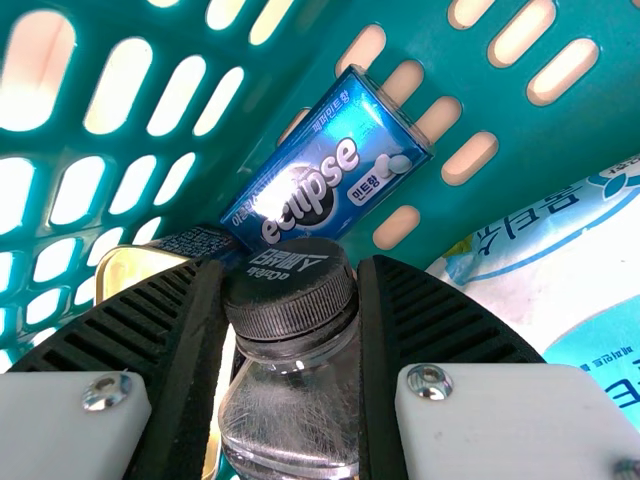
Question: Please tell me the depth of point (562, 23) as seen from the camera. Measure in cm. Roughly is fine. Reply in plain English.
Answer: Close to 12cm.

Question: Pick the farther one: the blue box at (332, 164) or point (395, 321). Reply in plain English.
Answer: The blue box at (332, 164) is the more distant one.

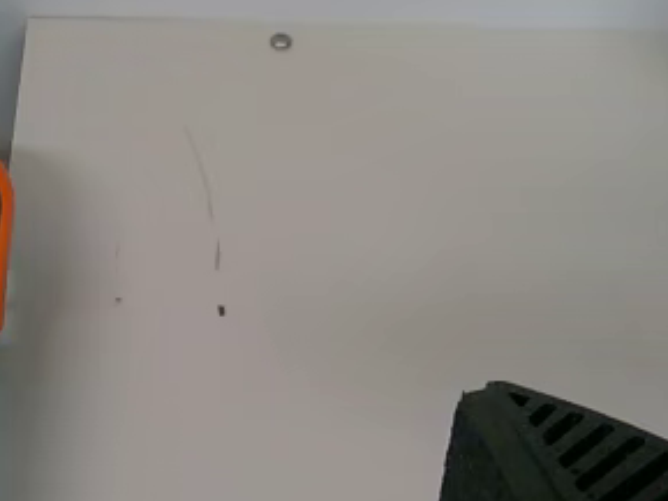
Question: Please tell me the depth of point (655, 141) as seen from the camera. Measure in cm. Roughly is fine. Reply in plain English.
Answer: Close to 61cm.

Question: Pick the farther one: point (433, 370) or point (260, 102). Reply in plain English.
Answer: Point (260, 102) is the more distant one.

